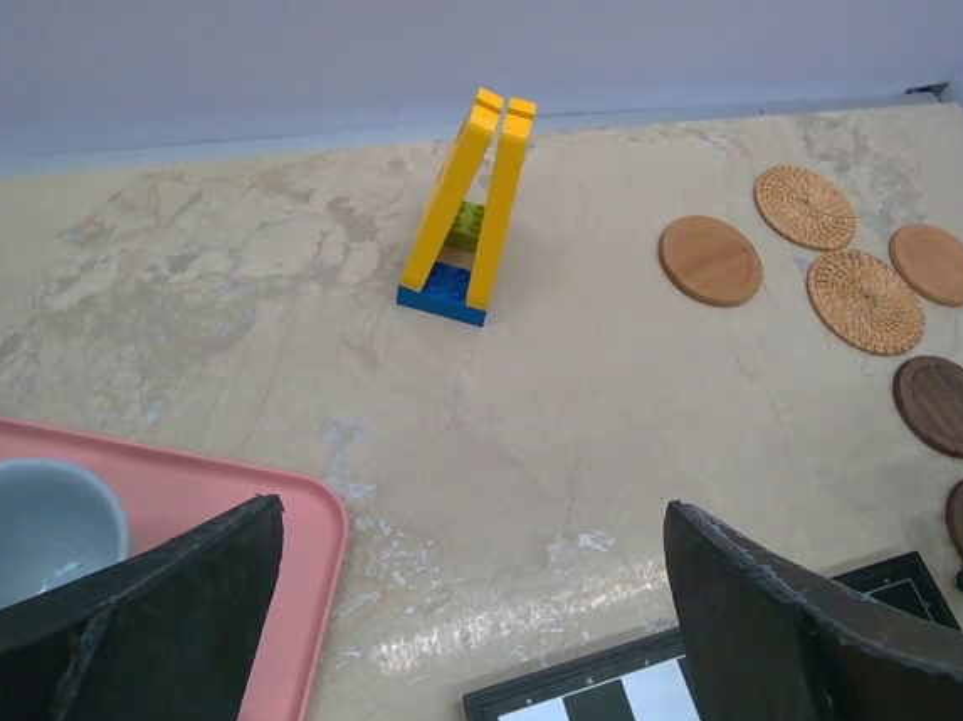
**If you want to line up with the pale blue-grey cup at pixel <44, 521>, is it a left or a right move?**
left

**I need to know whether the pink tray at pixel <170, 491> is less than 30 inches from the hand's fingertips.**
yes

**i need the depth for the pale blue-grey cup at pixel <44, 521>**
~12.0 inches

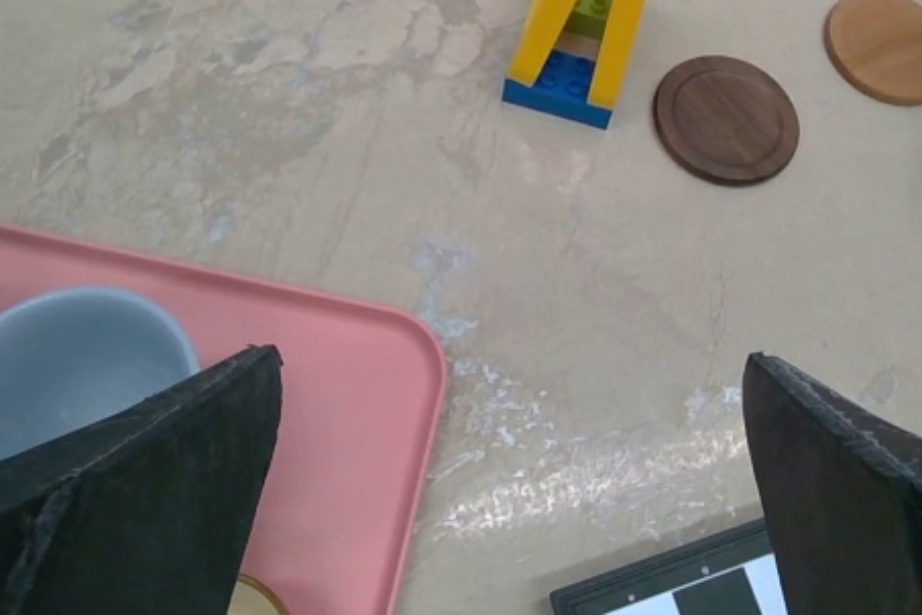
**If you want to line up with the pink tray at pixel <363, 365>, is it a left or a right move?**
left

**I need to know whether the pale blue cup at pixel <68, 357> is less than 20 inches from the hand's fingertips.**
yes

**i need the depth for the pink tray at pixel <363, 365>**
~15.2 inches

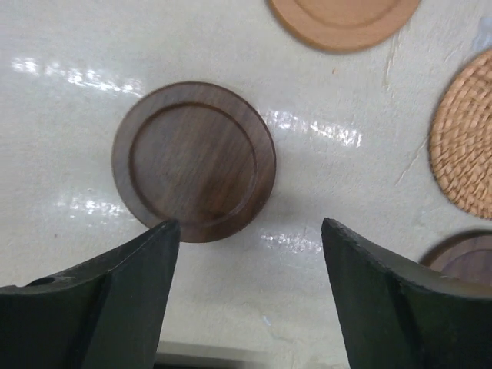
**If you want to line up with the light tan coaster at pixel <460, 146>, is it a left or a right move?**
right

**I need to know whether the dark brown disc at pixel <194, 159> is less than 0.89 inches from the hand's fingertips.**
no

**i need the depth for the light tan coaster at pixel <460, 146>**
~7.0 inches

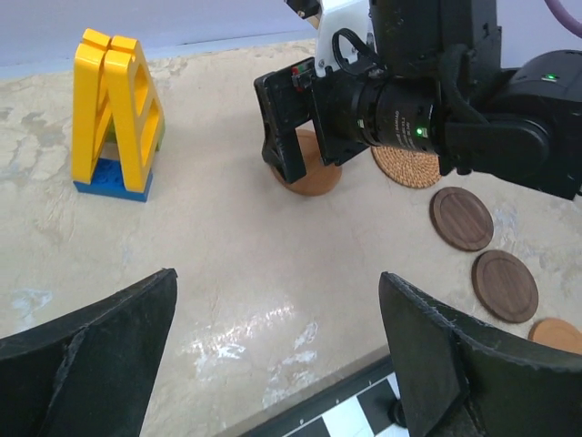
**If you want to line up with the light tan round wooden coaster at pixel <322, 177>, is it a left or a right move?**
right

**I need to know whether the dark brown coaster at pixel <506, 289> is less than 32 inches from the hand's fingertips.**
yes

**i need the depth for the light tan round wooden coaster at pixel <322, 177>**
~16.1 inches

